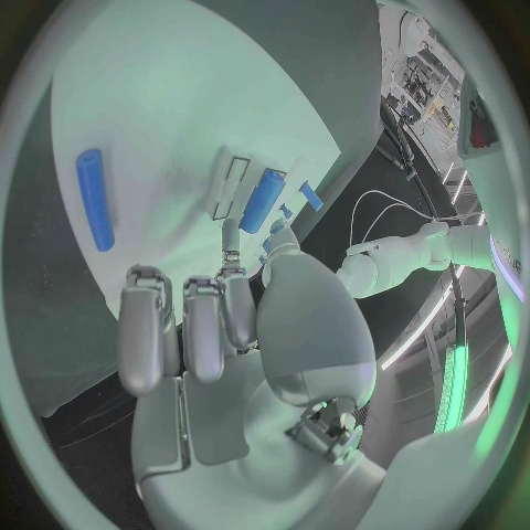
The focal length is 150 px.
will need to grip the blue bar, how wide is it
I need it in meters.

Approximately 0.021 m.

